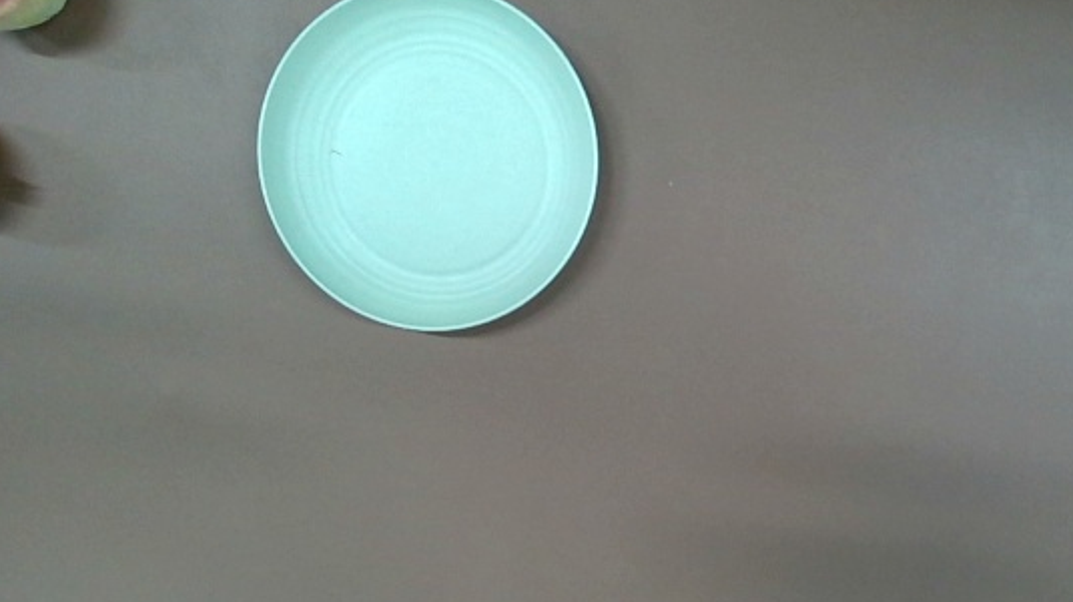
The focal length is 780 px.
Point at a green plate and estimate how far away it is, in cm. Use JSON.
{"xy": [428, 155], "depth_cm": 53.5}
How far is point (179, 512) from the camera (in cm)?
58.1
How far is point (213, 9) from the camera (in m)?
0.53
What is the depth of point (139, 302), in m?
0.56
